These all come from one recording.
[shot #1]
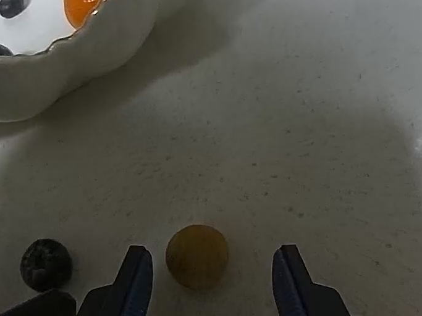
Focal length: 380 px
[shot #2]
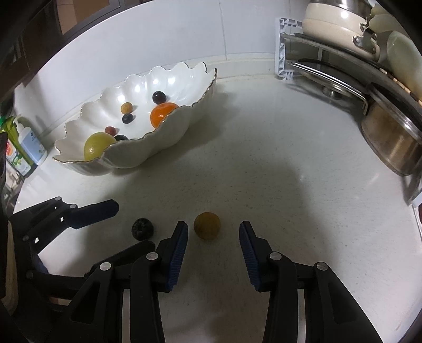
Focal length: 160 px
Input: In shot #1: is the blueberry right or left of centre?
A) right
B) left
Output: B
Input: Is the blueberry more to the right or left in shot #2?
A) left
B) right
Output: A
